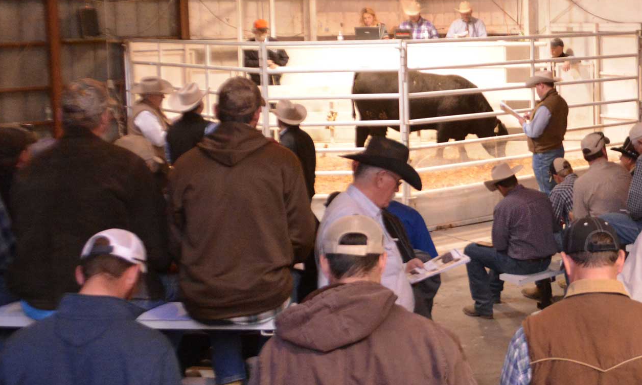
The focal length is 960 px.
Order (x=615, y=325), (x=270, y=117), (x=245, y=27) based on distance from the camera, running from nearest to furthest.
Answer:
(x=615, y=325)
(x=270, y=117)
(x=245, y=27)

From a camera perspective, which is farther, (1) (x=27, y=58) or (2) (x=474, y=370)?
(1) (x=27, y=58)

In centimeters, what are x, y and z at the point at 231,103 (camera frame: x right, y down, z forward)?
(-36, -36, 395)

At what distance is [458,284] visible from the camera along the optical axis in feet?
26.1

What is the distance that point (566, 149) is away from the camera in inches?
541

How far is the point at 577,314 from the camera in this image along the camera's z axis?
2.57 metres

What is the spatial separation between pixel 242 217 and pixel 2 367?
1278 mm

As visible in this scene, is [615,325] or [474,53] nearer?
[615,325]

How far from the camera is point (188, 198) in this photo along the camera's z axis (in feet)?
12.3

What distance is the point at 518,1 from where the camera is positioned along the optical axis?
53.2ft

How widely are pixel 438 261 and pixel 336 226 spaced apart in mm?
1666

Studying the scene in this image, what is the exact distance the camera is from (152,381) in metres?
2.60

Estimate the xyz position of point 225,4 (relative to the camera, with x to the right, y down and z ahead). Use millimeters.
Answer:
(-1579, -3131, 16202)

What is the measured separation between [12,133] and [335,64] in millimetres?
9517

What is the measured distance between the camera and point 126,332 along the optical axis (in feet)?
8.60

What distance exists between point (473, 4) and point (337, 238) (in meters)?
15.4

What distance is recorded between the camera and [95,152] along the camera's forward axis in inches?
148

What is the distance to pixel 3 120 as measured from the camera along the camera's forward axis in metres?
13.8

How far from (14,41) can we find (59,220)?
427 inches

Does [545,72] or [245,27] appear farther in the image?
[245,27]

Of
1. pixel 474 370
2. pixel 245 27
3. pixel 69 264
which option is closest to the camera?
pixel 69 264

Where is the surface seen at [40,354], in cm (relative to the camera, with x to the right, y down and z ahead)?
(-74, 43, 261)

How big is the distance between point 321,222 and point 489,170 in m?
8.07
